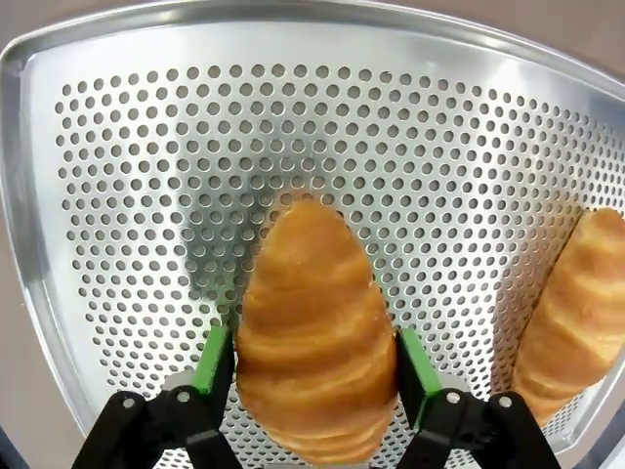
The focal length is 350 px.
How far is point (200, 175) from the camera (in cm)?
13.0
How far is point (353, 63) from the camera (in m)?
0.121
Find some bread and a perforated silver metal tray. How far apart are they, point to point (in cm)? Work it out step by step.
Bread: at (315, 344), depth ~ 11.6 cm
Perforated silver metal tray: at (161, 124), depth ~ 12.2 cm
Difference across the image ~ 9.9 cm
Depth difference = 12.2 - 11.6 = 0.6 cm
Straight-line distance = sqrt(difference across the image**2 + depth difference**2) = sqrt(9.9**2 + 0.6**2) = 9.9 cm
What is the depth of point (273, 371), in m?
0.119
